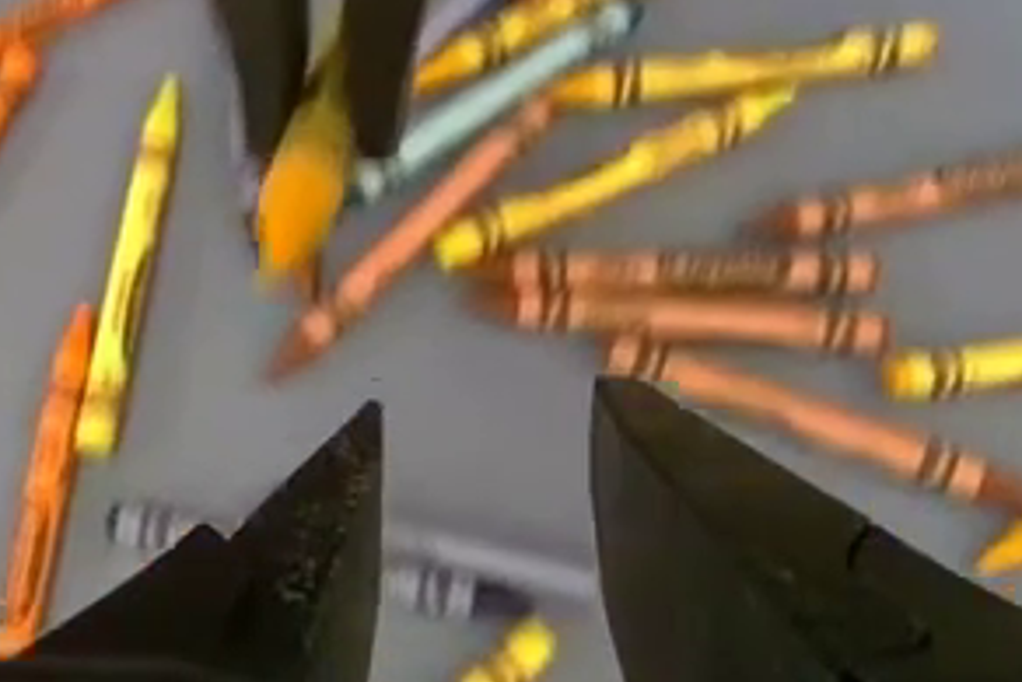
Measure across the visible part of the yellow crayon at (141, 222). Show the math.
Actual span ≈ 9.4 cm
Opposite edges: (91, 454), (173, 75)
Span in pixels = sqrt((173 - 91)^2 + (454 - 75)^2) = 388 px
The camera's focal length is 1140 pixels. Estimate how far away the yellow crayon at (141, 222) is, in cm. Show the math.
Distance from the camera = focal length * actual span / span in pixels = 1140 * 9.4 / 388 = 27.6 cm
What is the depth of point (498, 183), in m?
0.267
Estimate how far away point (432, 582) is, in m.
0.236
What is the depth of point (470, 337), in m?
0.255
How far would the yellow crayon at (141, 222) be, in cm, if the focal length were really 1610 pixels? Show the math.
Distance from the camera = focal length * actual span / span in pixels = 1610 * 9.4 / 388 = 39.0 cm
